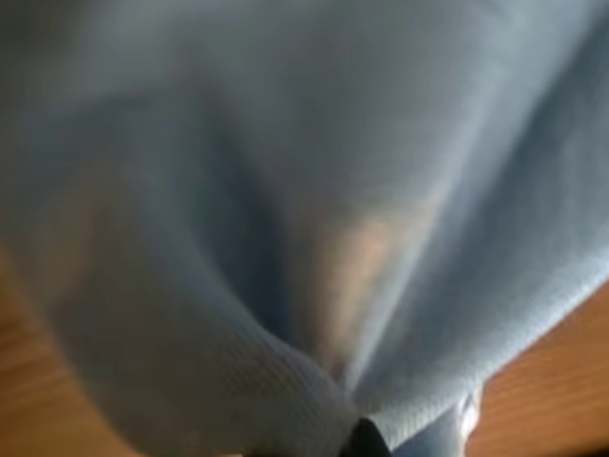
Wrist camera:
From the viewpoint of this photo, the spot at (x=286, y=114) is 160 mm away.
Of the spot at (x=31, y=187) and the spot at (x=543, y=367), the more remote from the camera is the spot at (x=543, y=367).
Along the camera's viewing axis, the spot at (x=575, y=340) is 238 mm out.
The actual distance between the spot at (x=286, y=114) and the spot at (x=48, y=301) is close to 75 mm.
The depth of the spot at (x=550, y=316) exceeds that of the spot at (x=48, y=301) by 50 mm.
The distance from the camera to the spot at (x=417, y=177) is 179 mm.
